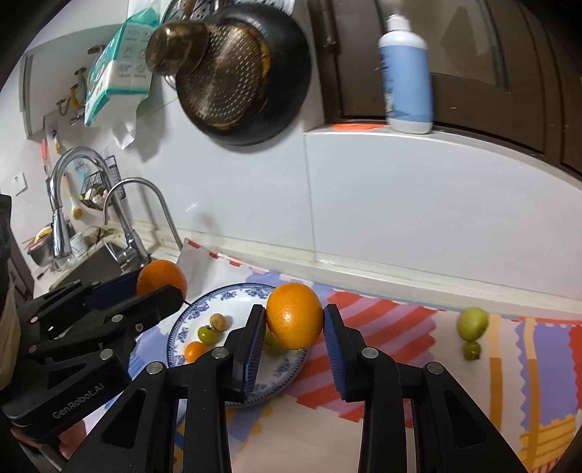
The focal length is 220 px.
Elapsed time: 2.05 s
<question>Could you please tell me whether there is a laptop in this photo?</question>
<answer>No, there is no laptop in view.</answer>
<question>Need to know how much deeper the surface at (215,203) is than the surface at (323,405).</question>
<answer>19.4 cm</answer>
<question>Check if the point seen at (295,316) is closer to camera than the striped mat seen at (400,328). Yes or no?</question>
<answer>Yes</answer>
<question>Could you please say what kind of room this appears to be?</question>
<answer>A kitchen</answer>
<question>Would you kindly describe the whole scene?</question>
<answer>A black gripper holds a round orange fruit above a colourful patterned covering, with a plate of small round fruits behind it and two green ones off to the right. Dark pans hang on the wall above, and a bottle of blue liquid stands on a white ledge. Curved metal taps and a sink are on the left.</answer>
<question>Guess how far the surface at (411,199) is from the lens.</question>
<answer>24.5 cm</answer>
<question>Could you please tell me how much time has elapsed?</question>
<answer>2.05 s</answer>
